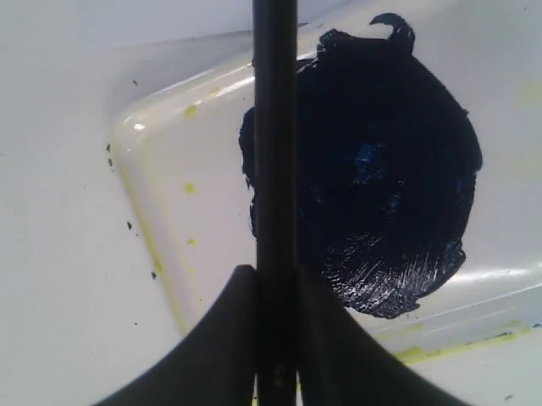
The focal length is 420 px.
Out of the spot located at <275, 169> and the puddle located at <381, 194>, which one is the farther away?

the puddle

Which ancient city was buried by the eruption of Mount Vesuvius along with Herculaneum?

Pompeii

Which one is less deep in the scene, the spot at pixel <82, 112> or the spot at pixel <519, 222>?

the spot at pixel <519, 222>

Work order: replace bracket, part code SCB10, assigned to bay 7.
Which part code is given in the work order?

SCB10

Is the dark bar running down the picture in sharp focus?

No, it's blurry.

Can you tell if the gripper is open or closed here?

I can't tell for sure, because the dark shape in front is too blurry to make out any separate fingers.

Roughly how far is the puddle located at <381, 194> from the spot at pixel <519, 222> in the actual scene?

72 mm

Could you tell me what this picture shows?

A glossy, very dark blue patch that looks like wet paint sits on a white tray-like surface with yellow specks, partly hidden by a blurry black bar in front.

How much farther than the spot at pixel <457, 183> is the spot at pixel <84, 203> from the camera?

50 mm

